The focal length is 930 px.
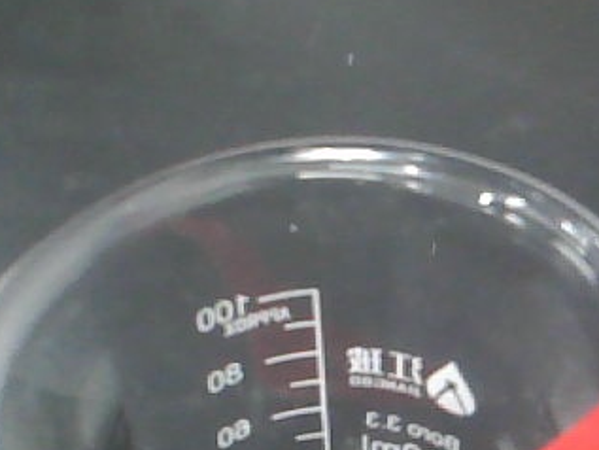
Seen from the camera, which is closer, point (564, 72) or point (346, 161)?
point (346, 161)

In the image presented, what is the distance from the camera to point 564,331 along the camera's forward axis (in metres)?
0.107

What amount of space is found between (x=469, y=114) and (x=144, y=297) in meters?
0.211

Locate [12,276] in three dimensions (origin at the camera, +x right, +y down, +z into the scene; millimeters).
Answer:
(-30, 5, 98)

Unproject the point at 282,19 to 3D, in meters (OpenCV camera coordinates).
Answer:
(-0.007, -0.080, 0.365)

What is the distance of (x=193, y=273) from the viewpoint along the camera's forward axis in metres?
0.116

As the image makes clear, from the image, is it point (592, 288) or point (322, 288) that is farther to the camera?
point (322, 288)

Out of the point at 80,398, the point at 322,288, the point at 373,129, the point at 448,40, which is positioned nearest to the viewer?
the point at 80,398

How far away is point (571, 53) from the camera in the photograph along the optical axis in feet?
1.075

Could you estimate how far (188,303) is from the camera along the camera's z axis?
11.7 cm

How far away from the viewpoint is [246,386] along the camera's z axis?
4.99 inches

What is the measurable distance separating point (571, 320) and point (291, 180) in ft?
0.125

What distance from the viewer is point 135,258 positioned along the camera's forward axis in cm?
11.0

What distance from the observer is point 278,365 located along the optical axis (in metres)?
0.128

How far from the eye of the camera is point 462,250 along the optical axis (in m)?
0.114

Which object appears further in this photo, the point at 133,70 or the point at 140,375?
the point at 133,70

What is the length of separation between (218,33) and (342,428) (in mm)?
253

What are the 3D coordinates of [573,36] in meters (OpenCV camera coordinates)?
(0.099, -0.068, 0.336)

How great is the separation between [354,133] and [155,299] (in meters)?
0.195

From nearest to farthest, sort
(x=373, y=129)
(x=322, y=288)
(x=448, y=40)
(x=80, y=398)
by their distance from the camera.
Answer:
(x=80, y=398) → (x=322, y=288) → (x=373, y=129) → (x=448, y=40)

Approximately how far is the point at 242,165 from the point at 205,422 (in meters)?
0.035

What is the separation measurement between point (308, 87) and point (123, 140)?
0.216ft

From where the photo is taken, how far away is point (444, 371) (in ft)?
0.410
